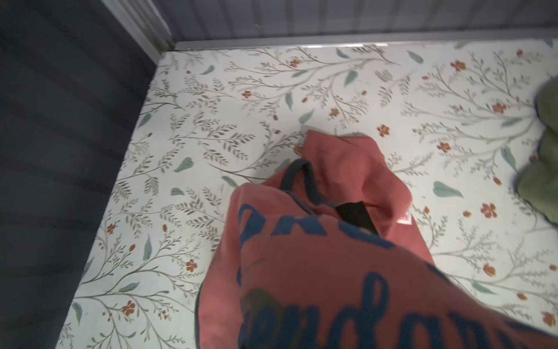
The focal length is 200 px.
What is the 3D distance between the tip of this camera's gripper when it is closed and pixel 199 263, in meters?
0.19

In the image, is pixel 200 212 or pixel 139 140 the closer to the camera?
pixel 200 212

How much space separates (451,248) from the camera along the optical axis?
8.53 inches

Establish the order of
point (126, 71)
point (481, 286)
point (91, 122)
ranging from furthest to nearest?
point (126, 71)
point (91, 122)
point (481, 286)

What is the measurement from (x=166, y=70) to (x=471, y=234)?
506mm

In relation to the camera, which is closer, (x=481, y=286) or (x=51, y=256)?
(x=481, y=286)

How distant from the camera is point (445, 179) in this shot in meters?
0.24

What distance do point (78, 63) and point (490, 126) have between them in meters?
0.57

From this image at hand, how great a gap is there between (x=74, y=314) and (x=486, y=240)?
0.50m

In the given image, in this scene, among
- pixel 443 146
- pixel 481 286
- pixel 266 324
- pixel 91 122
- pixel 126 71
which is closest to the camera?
pixel 266 324

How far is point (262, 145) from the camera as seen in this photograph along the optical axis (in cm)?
28.7

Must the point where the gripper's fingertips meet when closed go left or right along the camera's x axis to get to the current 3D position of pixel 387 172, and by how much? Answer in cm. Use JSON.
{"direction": "right", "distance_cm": 12.3}

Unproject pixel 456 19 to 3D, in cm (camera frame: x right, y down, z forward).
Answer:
(28.0, -22.9, 30.9)

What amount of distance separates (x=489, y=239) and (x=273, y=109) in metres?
0.30

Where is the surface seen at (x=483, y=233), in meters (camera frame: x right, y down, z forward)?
(0.226, 0.061, 0.216)

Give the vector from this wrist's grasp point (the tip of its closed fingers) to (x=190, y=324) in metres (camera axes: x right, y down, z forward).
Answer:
(-0.103, 0.115, 0.136)

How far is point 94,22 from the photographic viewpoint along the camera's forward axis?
0.30m

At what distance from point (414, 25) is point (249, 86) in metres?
0.29

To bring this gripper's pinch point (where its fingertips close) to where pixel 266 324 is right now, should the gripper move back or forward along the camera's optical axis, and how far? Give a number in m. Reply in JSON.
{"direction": "back", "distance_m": 0.031}

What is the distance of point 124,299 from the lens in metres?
0.25

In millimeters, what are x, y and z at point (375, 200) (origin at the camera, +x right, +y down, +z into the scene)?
(108, 27, 219)

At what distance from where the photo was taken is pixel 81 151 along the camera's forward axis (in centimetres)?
29.3

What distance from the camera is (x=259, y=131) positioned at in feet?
0.97

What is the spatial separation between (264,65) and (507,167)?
13.91 inches

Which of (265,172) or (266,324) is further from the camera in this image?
(265,172)

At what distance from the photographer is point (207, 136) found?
1.000 ft

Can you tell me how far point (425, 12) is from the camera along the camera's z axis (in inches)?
12.03
